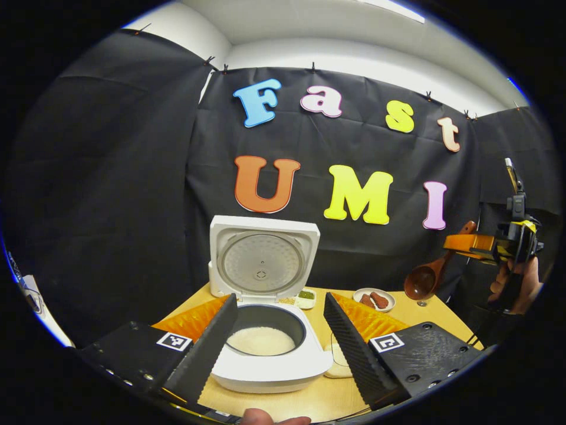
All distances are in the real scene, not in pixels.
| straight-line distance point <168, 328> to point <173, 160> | 892 mm |
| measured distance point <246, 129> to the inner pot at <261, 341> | 974 mm |
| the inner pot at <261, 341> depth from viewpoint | 354 mm |
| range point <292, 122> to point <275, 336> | 979 mm |
